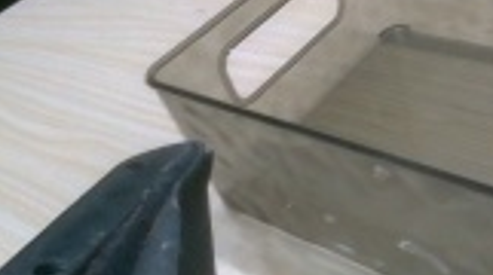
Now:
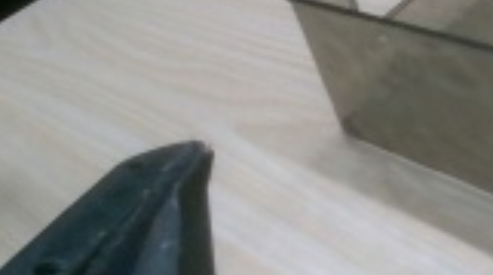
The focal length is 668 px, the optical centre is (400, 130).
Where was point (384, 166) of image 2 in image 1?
[264, 240]
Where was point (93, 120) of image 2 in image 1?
out of view
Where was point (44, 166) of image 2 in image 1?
out of view
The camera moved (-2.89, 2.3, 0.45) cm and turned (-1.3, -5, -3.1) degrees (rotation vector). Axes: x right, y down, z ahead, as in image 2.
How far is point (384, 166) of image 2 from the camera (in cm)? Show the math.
Match in image 1: (264, 240)
Lens distortion: small
Corrected for the turn = (264, 240) rotated by (1.3, 5, 3.1) degrees = (319, 217)
Parallax in x = 319 - 384 = -65 px
Pixels from centre = 319 - 400 = -81 px
Depth = (focal length · move right - pixels from centre · move ahead) / parallax = (668 · (-2.89) - (-81) · 0.45) / (-65) = (-1930.52 - (-36.45)) / (-65) = -1894.07 / (-65) = 29.1 cm
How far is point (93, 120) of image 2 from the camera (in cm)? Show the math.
Match in image 1: out of view, so can't triangulate
Estimated depth ≈ 36.9 cm
